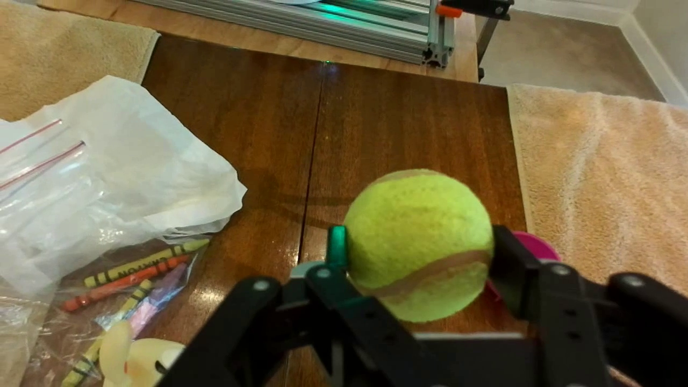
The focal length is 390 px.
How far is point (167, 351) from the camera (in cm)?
18.0
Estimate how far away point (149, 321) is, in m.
0.265
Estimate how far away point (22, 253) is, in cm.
25.1
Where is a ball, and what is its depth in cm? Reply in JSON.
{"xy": [419, 237], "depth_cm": 13.6}
